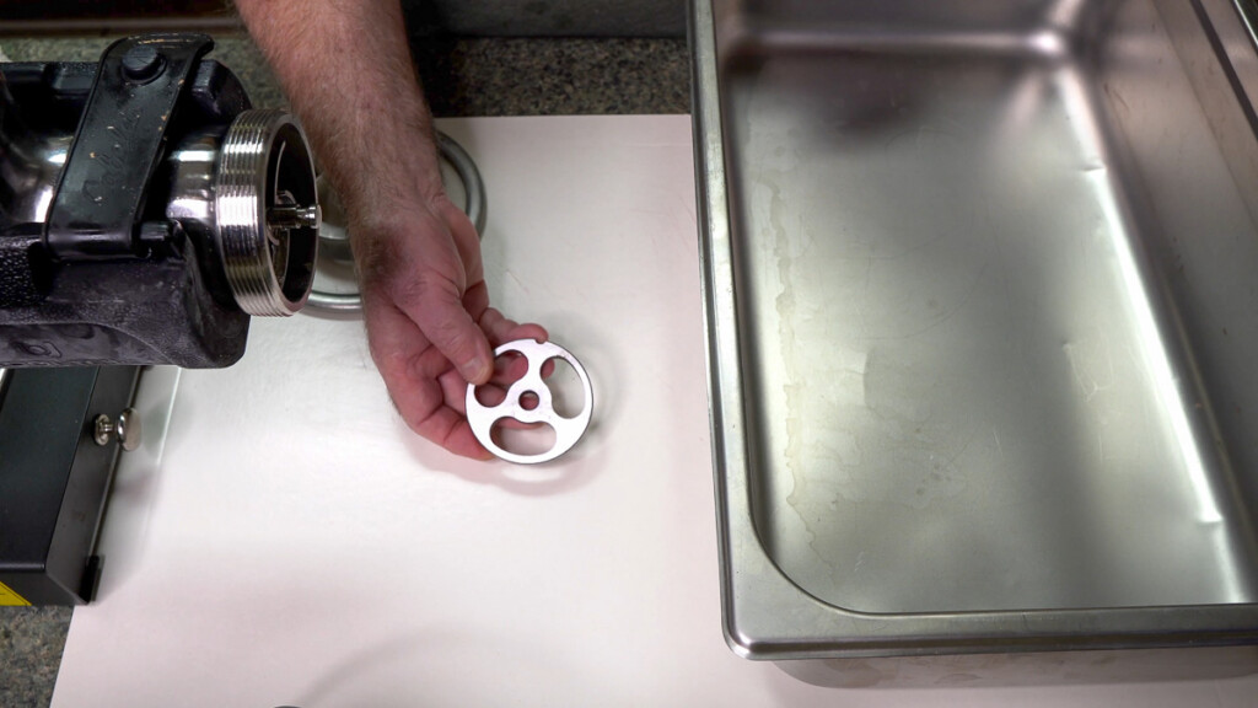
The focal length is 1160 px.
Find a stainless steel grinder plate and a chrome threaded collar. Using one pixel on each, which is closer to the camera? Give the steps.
Stainless steel grinder plate: pixel (533, 412), depth ≈ 81.0 cm
Chrome threaded collar: pixel (267, 213), depth ≈ 55.5 cm
Comparison: 55.5 < 81.0
Answer: chrome threaded collar
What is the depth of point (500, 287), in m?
0.87
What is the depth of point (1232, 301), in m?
0.83
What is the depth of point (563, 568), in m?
0.77
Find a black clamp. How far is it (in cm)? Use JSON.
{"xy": [122, 148], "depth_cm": 53.0}
